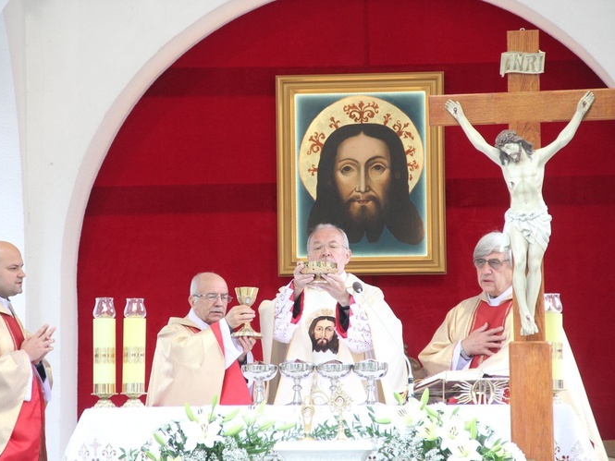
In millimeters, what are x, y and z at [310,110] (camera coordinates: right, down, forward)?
(18, -799, 13746)

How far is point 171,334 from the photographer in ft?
36.5

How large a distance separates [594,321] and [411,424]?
6.64 m

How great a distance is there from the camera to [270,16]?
1393 cm

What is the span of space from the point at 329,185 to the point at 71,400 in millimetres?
2211

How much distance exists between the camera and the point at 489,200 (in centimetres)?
1367

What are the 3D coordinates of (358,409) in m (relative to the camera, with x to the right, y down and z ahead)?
(0.20, 0.72, 8.32)

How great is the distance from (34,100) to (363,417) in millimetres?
5679

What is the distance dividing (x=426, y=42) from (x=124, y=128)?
6.94ft

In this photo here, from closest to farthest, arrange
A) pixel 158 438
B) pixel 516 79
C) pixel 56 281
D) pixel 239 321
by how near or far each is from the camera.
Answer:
pixel 158 438, pixel 516 79, pixel 239 321, pixel 56 281

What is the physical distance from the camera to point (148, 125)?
13922 millimetres

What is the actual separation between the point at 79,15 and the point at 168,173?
129 cm

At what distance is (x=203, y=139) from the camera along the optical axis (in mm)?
13924

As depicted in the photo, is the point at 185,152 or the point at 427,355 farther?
the point at 185,152

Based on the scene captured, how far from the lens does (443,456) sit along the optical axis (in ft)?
22.4

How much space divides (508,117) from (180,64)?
6.10 meters

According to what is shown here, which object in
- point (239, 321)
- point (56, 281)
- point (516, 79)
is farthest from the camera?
point (56, 281)

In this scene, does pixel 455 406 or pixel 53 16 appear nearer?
pixel 455 406

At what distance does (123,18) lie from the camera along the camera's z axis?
43.5 feet

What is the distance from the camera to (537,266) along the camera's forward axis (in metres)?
7.86

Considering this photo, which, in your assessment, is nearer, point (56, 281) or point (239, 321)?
point (239, 321)

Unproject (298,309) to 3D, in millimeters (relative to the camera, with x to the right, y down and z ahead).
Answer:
(-47, 408, 10620)

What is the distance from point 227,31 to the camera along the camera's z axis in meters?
14.0
